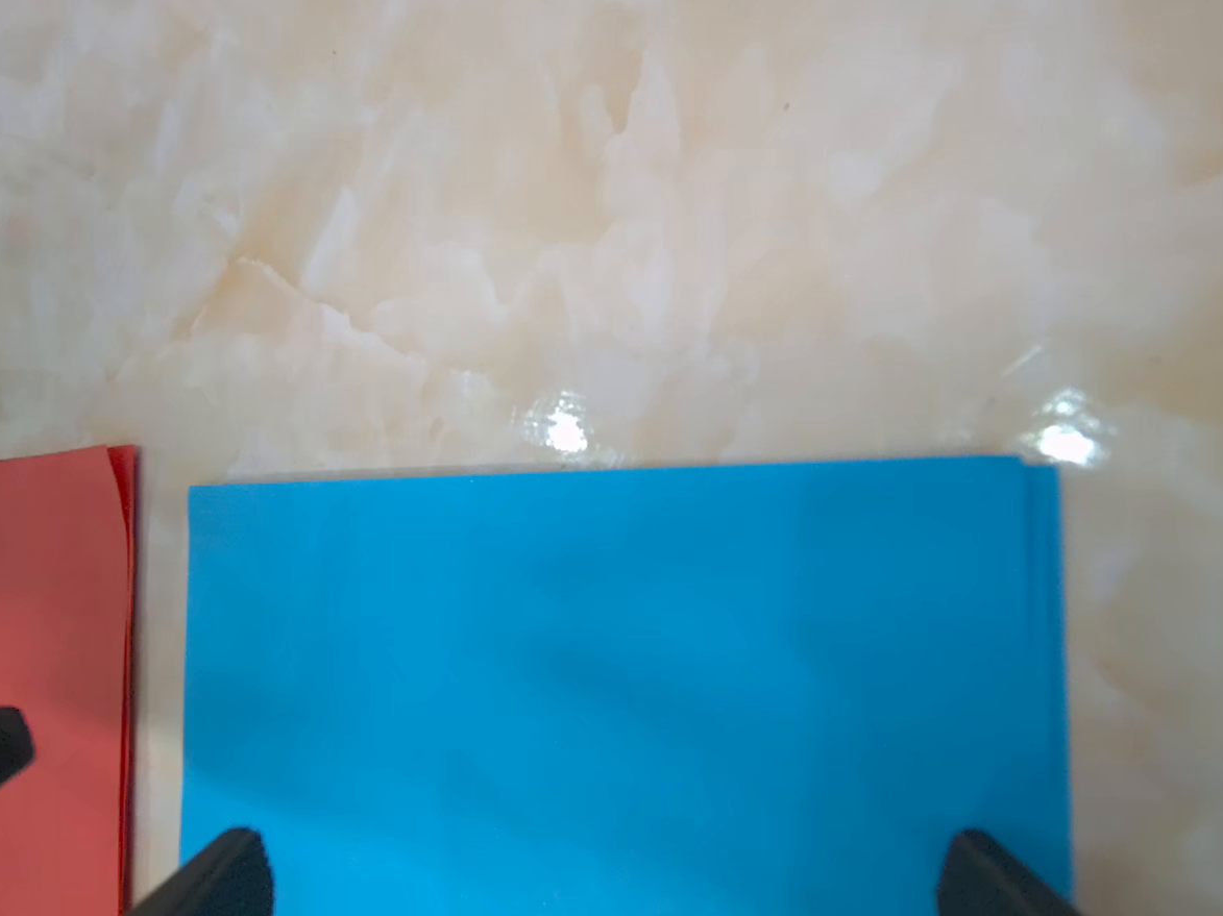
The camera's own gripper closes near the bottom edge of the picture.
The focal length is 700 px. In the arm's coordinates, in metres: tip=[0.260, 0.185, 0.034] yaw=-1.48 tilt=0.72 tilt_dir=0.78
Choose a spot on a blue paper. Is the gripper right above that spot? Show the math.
Blue paper: pixel (610, 731)
Spot straight below the gripper: (681, 827)
Gap right in the picture ~ -0.013 m
Gap up in the picture ~ 0.013 m
Picture right, in the arm's axes = (cos(yaw), sin(yaw)) = (cos(-1.48), sin(-1.48)) = (0.091, -0.996)
Picture up, in the arm's axes = (-sin(yaw), cos(yaw)) = (0.996, 0.091)
Move = gap right * picture right + gap up * picture up = -0.013 * (0.091, -0.996) + 0.013 * (0.996, 0.091) = (0.012, 0.014) m
Goal = tip + move = (0.260, 0.185) + (0.012, 0.014) = (0.272, 0.199) m
Length of the move = sqrt(0.012**2 + 0.014**2) = 0.018 m
Lined up (within 0.02 m)? 0.018 < 0.02, so yes
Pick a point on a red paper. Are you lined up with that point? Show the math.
Red paper: pixel (5, 596)
Spot straight below the gripper: (681, 827)
Gap right in the picture ~ -0.247 m
Gap up in the picture ~ 0.025 m
Picture right, in the arm's axes = (cos(yaw), sin(yaw)) = (cos(-1.48), sin(-1.48)) = (0.091, -0.996)
Picture up, in the arm's axes = (-sin(yaw), cos(yaw)) = (0.996, 0.091)
Move = gap right * picture right + gap up * picture up = -0.247 * (0.091, -0.996) + 0.025 * (0.996, 0.091) = (0.002, 0.248) m
Goal = tip + move = (0.260, 0.185) + (0.002, 0.248) = (0.262, 0.433) m
Length of the move = sqrt(0.002**2 + 0.248**2) = 0.248 m
Lined up (within 0.02 m)? 0.248 >= 0.02, so no
